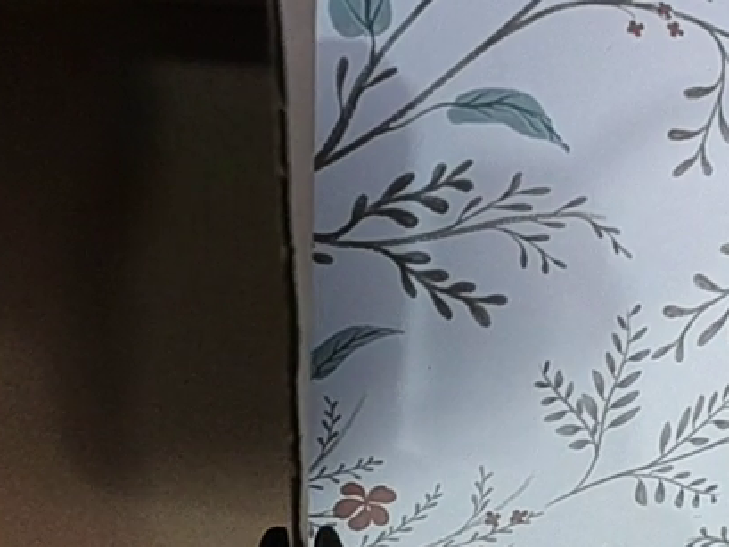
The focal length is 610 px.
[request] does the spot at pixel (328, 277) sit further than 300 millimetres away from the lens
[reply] No.
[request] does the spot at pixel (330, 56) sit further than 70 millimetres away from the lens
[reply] Yes.
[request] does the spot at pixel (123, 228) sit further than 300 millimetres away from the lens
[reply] No.
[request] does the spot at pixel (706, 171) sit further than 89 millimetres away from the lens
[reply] Yes.
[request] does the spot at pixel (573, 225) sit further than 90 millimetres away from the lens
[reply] Yes.
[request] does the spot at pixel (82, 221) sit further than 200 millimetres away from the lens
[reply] No.
